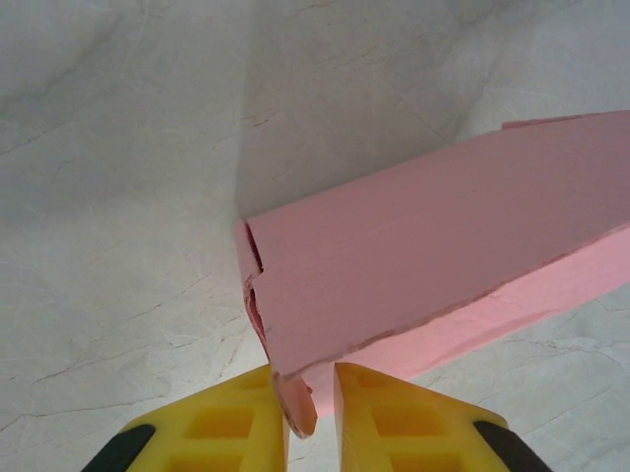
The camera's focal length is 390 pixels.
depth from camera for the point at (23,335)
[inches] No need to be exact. approx. 7 inches
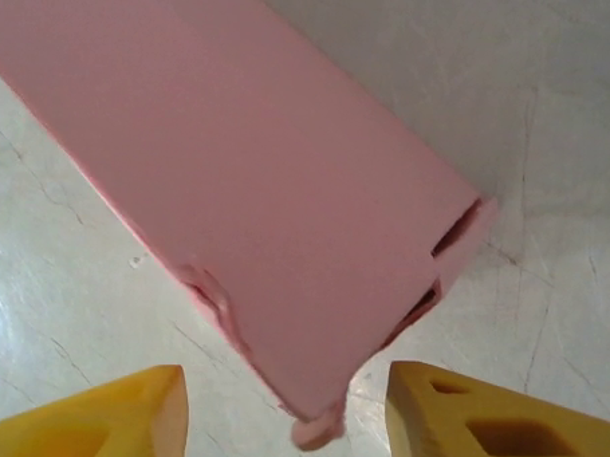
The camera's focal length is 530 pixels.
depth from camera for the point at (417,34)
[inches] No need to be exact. approx. 7 inches
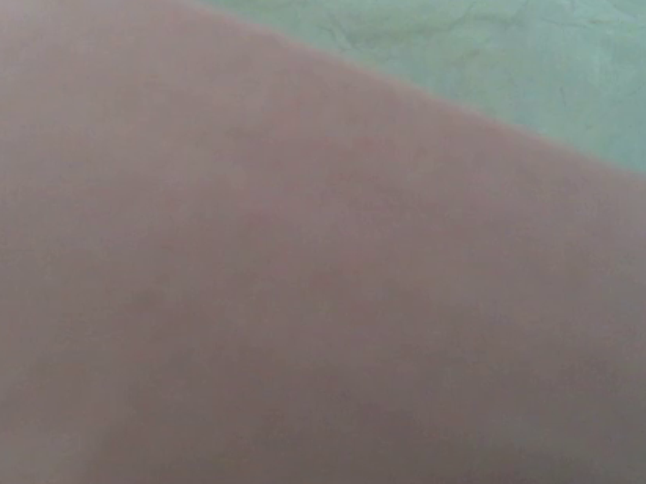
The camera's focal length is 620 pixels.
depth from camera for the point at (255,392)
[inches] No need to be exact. approx. 5 inches
